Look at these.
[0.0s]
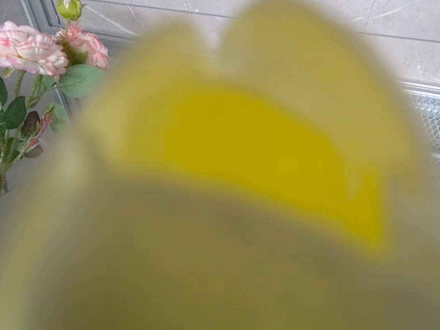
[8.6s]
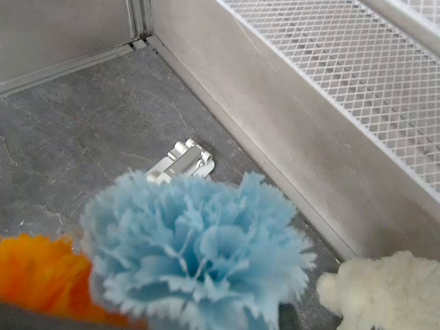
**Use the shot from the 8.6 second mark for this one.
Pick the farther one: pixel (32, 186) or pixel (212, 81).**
Pixel (212, 81)

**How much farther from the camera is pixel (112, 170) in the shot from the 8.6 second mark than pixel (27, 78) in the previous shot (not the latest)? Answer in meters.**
0.080 meters

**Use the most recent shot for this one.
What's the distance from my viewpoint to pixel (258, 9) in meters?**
Approx. 0.243 meters

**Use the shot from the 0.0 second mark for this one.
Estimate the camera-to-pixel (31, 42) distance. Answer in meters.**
Approx. 0.366 meters

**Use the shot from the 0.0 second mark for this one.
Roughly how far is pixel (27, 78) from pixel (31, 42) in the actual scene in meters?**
Approx. 0.061 meters

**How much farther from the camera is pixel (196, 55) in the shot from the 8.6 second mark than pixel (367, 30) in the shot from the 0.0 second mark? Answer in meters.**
0.227 meters

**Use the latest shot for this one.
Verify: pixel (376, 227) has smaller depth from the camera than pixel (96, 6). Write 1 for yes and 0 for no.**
1

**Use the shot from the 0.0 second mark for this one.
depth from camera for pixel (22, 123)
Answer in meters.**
Approx. 0.414 meters

